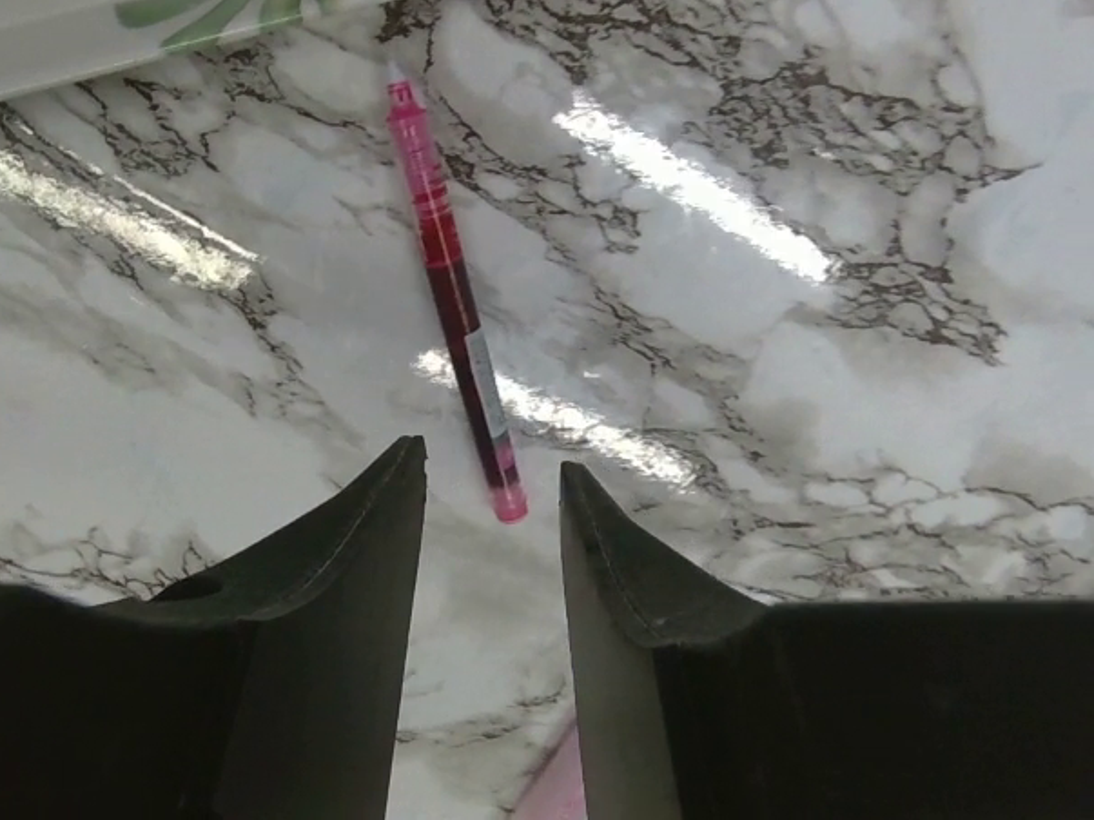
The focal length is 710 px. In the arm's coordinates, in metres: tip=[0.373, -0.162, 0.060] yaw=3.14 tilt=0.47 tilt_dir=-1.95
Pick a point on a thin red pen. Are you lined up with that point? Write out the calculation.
Thin red pen: pixel (447, 274)
Spot straight below the gripper: (466, 404)
Gap right in the image ≈ -0.003 m
Gap up in the image ≈ 0.035 m
Image right, in the arm's axes = (cos(yaw), sin(yaw)) = (cos(3.14), sin(3.14)) = (-1.000, 0.002)
Image up, in the arm's axes = (-sin(yaw), cos(yaw)) = (-0.002, -1.000)
Move = gap right × image right + gap up × image up = -0.003 × (-1.000, 0.002) + 0.035 × (-0.002, -1.000) = (0.003, -0.035) m
New position = tip + move = (0.373, -0.162) + (0.003, -0.035) = (0.376, -0.197) m
Length of the move = √(0.003² + (-0.035)²) = 0.035 m
Lined up (within 0.02 m)? 0.035 ≥ 0.02, so no
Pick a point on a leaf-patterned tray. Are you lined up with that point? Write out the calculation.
Leaf-patterned tray: pixel (28, 20)
Spot straight below the gripper: (466, 404)
Gap right in the image ≈ -0.078 m
Gap up in the image ≈ 0.088 m
Image right, in the arm's axes = (cos(yaw), sin(yaw)) = (cos(3.14), sin(3.14)) = (-1.000, 0.002)
Image up, in the arm's axes = (-sin(yaw), cos(yaw)) = (-0.002, -1.000)
Move = gap right × image right + gap up × image up = -0.078 × (-1.000, 0.002) + 0.088 × (-0.002, -1.000) = (0.078, -0.088) m
New position = tip + move = (0.373, -0.162) + (0.078, -0.088) = (0.451, -0.250) m
Length of the move = √(0.078² + (-0.088)²) = 0.118 m
Lined up (within 0.02 m)? 0.118 ≥ 0.02, so no
